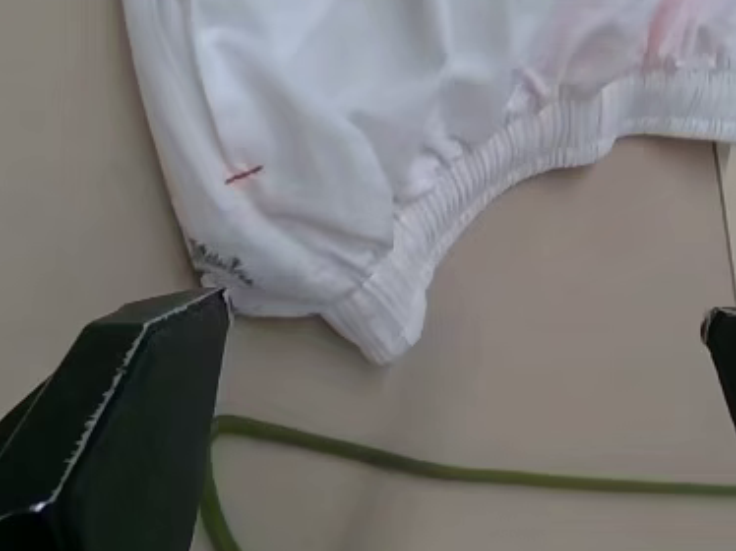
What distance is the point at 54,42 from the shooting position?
0.171m

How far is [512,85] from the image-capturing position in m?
0.223

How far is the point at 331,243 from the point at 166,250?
39 millimetres

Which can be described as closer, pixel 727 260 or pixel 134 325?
pixel 134 325

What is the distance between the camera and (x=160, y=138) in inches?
6.99

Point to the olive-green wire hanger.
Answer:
[481, 477]

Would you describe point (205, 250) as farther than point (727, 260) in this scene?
No

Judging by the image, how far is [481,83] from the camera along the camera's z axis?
8.25 inches

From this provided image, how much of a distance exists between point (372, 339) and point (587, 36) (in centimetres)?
11.4

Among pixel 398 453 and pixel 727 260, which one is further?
pixel 727 260

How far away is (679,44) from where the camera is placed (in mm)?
261

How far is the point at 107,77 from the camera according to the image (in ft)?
0.586

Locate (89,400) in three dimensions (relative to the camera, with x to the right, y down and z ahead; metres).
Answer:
(-0.023, 0.010, 0.066)

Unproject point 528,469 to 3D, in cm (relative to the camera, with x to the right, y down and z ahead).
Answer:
(4.9, 5.9, 23.3)

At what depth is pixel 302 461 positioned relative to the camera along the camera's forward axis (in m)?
0.195

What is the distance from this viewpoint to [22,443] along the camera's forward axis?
0.063 meters

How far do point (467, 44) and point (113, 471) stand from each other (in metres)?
0.167

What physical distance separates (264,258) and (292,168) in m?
0.021
